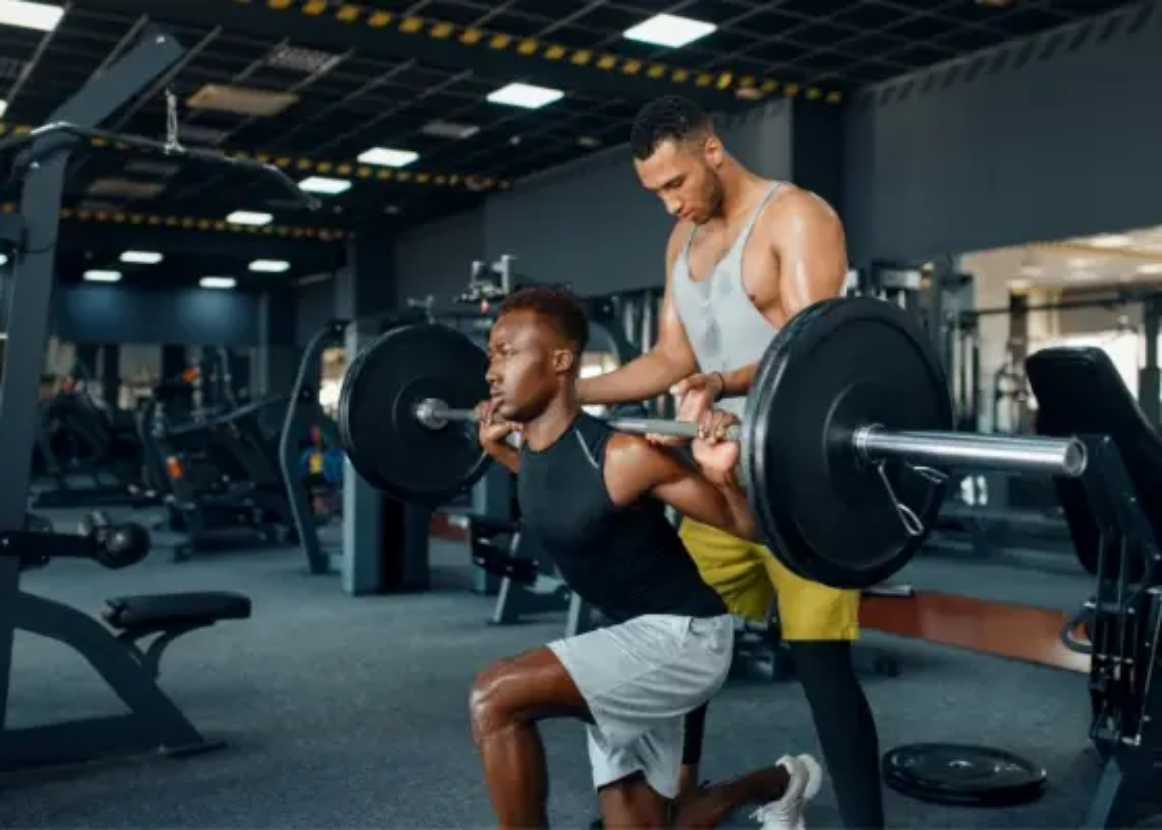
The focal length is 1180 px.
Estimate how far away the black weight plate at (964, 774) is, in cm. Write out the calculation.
Edges: (882, 771), (1046, 778)
True size ≈ 32.1 cm
Size in pixels = √((1046 − 882)² + (778 − 771)²) = 164 px
Depth = focal length × true size ÷ size in pixels = 1180 × 32.1 ÷ 164 = 231.0 cm
